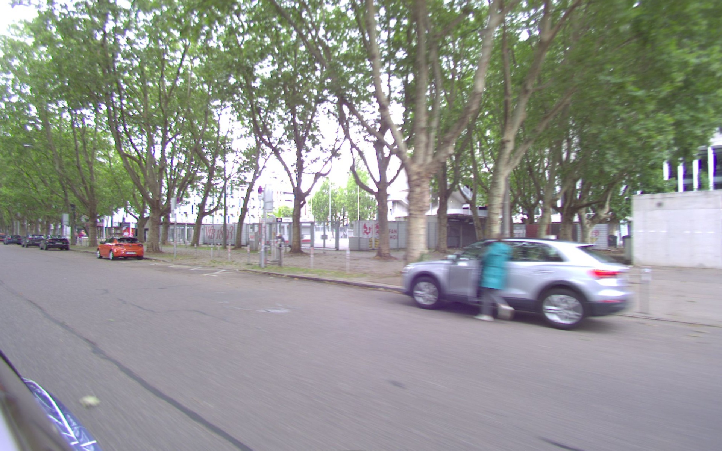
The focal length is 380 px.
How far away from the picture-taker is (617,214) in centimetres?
3712

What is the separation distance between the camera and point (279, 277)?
14.5 metres

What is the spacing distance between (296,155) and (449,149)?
72.4ft

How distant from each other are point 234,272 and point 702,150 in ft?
89.3

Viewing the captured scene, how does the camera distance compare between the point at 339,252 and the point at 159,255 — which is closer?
the point at 159,255

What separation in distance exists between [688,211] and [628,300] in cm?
1638

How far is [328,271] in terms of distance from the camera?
16.7 metres

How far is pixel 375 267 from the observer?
18353 mm

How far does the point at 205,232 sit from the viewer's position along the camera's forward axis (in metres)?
49.2

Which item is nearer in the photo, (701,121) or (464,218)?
(701,121)

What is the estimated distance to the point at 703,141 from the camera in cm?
1975

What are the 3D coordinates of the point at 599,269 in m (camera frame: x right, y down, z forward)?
(4.01, 0.73, 6.15)

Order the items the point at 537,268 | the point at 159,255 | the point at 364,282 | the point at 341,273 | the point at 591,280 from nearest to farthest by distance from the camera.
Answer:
the point at 591,280
the point at 537,268
the point at 364,282
the point at 341,273
the point at 159,255

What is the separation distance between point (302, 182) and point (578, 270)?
2300cm

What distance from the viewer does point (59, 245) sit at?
34.4m

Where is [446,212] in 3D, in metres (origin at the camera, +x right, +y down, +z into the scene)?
(17.31, -2.12, 71.32)

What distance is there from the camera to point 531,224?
43.6m

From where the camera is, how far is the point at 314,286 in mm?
12225

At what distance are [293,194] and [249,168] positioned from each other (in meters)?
17.8

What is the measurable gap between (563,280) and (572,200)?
23.7m

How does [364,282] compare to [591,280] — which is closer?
[591,280]

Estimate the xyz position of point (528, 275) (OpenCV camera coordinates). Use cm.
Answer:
(315, 90, 680)

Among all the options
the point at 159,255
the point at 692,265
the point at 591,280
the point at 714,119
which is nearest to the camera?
the point at 591,280
